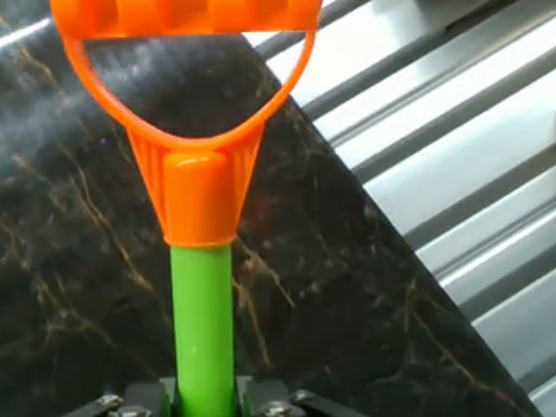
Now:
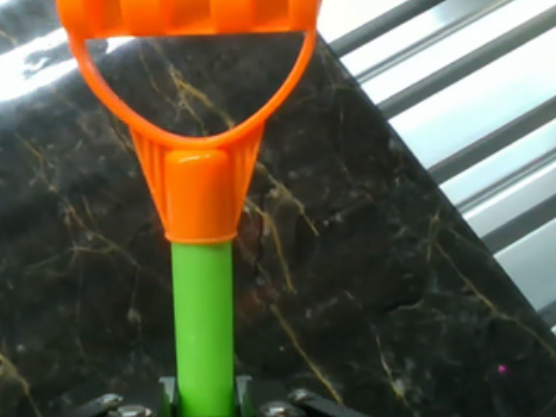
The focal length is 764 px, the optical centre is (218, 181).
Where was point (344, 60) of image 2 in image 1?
[318, 123]
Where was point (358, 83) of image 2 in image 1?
[332, 148]
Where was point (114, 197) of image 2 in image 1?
[87, 273]
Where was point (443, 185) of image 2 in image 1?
[419, 251]
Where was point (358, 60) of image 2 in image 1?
[331, 123]
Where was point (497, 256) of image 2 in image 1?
[475, 324]
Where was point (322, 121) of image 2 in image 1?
[297, 187]
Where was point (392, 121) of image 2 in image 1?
[366, 186]
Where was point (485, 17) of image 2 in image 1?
[460, 74]
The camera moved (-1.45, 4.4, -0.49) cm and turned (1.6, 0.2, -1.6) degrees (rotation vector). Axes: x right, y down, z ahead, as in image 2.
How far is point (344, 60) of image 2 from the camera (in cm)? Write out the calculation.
In image 1: (318, 123)
Lens distortion: small
Without the rotation = (318, 123) rotated by (-1.6, -0.2, 1.6) degrees = (316, 147)
Shift in y = 147 − 60 = 87 px
Pixels from centre = 147 − 181 = -34 px
Depth = (focal length × move down − pixels from centre × move ahead) / shift = (764 × 4.4 − (-34) × (-0.49)) / 87 = (3361.6 − 16.66) / 87 = 3344.94 / 87 = 38.4 cm
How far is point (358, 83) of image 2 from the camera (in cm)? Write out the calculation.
In image 1: (332, 148)
Lens distortion: small
Without the rotation = (332, 148) rotated by (-1.6, -0.2, 1.6) degrees = (330, 173)
Shift in y = 173 − 83 = 90 px
Pixels from centre = 173 − 181 = -8 px
Depth = (focal length × move down − pixels from centre × move ahead) / shift = (764 × 4.4 − (-8) × (-0.49)) / 90 = (3361.6 − 3.92) / 90 = 3357.68 / 90 = 37.3 cm
